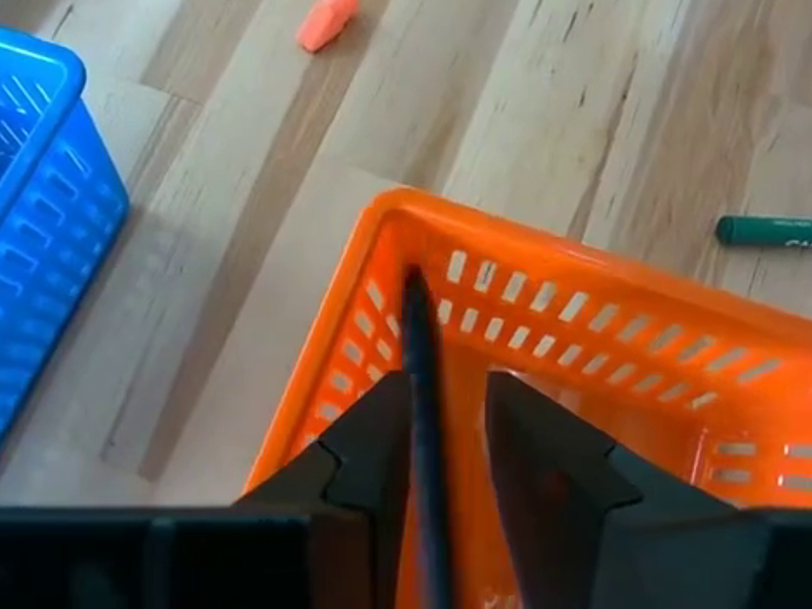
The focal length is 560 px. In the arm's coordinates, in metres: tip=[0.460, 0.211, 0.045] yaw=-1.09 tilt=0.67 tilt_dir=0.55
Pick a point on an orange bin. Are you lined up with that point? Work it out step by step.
Orange bin: pixel (769, 403)
Spot straight below the gripper: (456, 406)
Error right in the picture ≈ 0.073 m
Error up in the picture ≈ 0.001 m
Picture right, in the arm's axes = (cos(yaw), sin(yaw)) = (cos(-1.09), sin(-1.09)) = (0.462, -0.887)
Picture up, in the arm's axes = (-sin(yaw), cos(yaw)) = (0.887, 0.462)
Move = error right × picture right + error up × picture up = 0.073 × (0.462, -0.887) + 0.001 × (0.887, 0.462) = (0.035, -0.064) m
Target = tip + move = (0.460, 0.211) + (0.035, -0.064) = (0.495, 0.147) m
Length of the move = √(0.035² + (-0.064)²) = 0.073 m
Lined up (within 0.02 m)? 0.073 ≥ 0.02, so no
